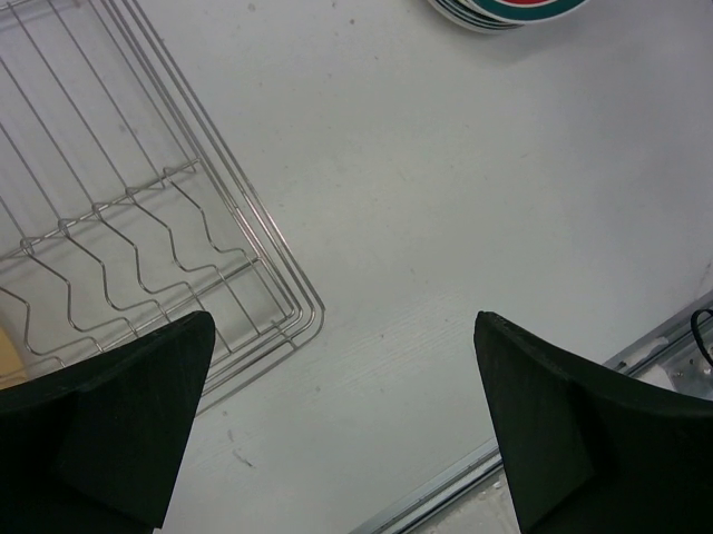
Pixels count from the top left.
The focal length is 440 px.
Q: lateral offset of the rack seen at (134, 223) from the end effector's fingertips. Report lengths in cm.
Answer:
left by 20.6 cm
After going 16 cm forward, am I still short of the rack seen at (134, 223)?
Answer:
yes
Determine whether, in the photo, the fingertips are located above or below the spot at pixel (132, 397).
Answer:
above
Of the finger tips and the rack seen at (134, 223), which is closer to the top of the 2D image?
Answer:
the rack seen at (134, 223)
